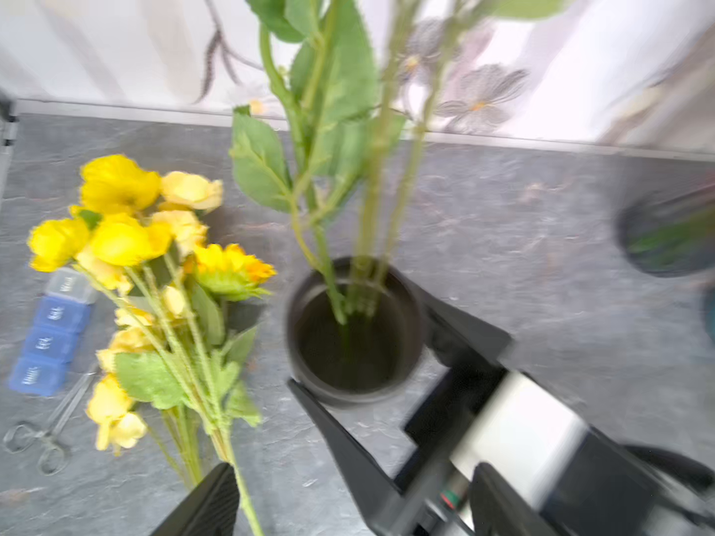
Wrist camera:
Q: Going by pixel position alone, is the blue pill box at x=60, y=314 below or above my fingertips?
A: The blue pill box at x=60, y=314 appears above the fingertips in the photo.
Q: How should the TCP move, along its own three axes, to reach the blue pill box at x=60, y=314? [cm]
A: Go 28.7 cm left, 7.7 cm down and 22.2 cm forward.
